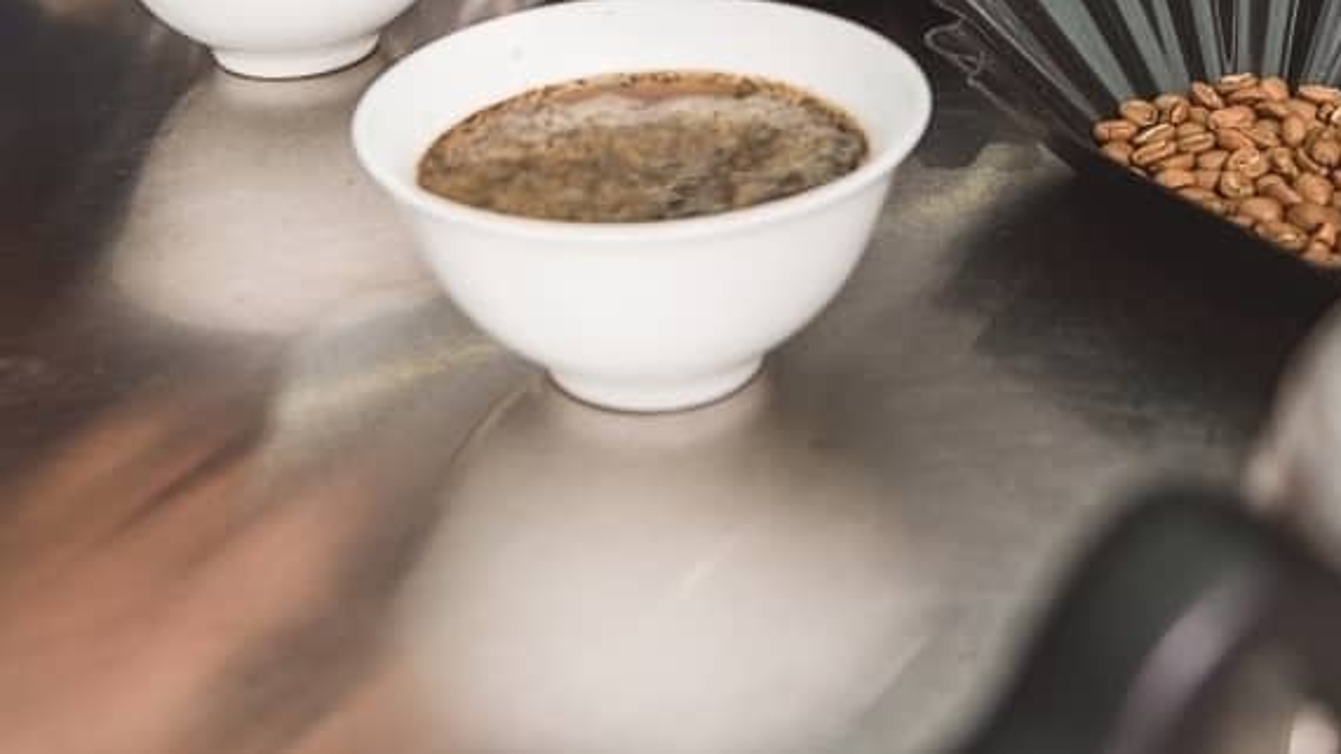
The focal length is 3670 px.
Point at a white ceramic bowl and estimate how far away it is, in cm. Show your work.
Position in the image: (654, 268)
Opposite edges: (405, 212), (888, 179)
Span in the image = sqrt((888 - 405)**2 + (212 - 179)**2) = 484 px
Actual span ~ 8.2 cm
Distance = focal length * actual span / span in the image = 3670 * 8.2 / 484 = 62.2 cm
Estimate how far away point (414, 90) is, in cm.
65.3
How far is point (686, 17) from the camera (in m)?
0.685
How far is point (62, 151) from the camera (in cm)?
74.6
